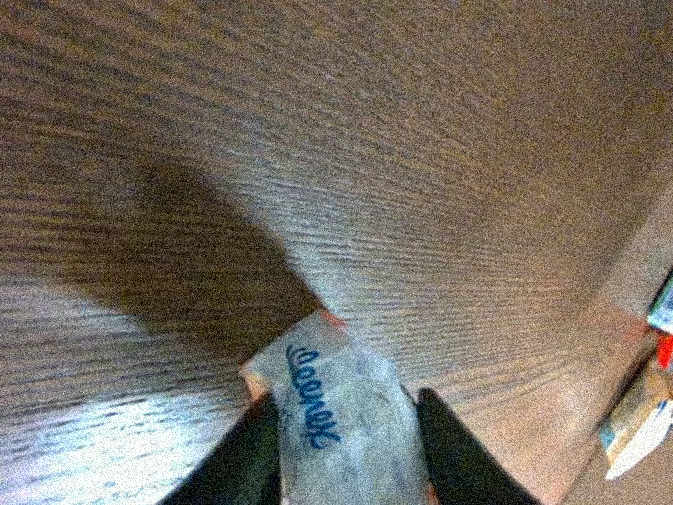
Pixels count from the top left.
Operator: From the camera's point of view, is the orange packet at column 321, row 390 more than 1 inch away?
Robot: yep
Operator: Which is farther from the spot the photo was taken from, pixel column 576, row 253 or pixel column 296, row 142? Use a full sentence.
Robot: Comparing pixel column 296, row 142 and pixel column 576, row 253, the more distant object is pixel column 576, row 253.
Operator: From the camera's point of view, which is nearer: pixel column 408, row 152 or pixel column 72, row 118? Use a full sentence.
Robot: Of pixel column 408, row 152 and pixel column 72, row 118, the one in front from the camera's view is pixel column 72, row 118.
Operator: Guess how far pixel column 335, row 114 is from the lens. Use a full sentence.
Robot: The photo places pixel column 335, row 114 at a depth of 3.4 inches.
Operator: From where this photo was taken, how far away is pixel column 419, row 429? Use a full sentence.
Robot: In this image, the depth of pixel column 419, row 429 is roughly 3.2 inches.
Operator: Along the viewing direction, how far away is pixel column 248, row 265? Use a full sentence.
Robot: From the lens, pixel column 248, row 265 is about 3.5 inches away.
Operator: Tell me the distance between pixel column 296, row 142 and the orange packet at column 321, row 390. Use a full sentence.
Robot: Between pixel column 296, row 142 and the orange packet at column 321, row 390, the distance is 1.8 inches.
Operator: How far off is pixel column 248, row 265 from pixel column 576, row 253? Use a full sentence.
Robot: A straight line from pixel column 576, row 253 to pixel column 248, row 265 would be 6.8 inches long.
